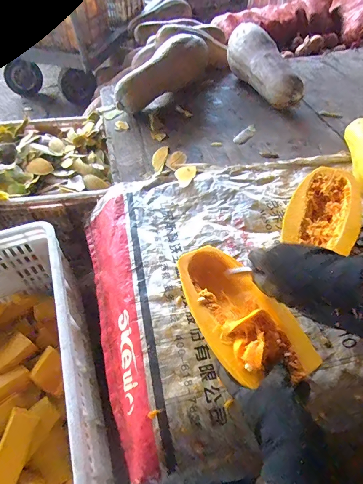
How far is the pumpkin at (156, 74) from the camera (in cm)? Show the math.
Edges: (116, 104), (206, 44)
Physical span ≈ 30.4 cm
Apparent span = √((206 - 116)² + (104 - 44)²) = 108 px
Focal length ≈ 310 px
Distance from the camera = focal length · physical span / apparent span = 310 · 30.4 / 108 = 87.3 cm
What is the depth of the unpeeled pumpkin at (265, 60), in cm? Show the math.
Edges: (233, 30), (296, 104)
Physical span ≈ 27.9 cm
Apparent span = √((296 - 233)² + (104 - 30)²) = 97 px
Distance from the camera = focal length · physical span / apparent span = 310 · 27.9 / 97 = 89.2 cm
